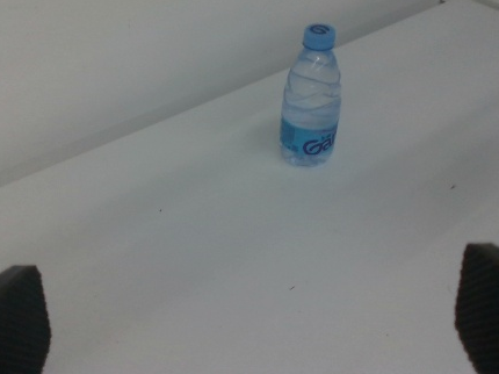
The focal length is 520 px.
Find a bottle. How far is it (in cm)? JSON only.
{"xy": [311, 107], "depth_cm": 56.4}
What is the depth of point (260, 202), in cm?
58.1
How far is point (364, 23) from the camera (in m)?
0.887
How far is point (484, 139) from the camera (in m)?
0.646
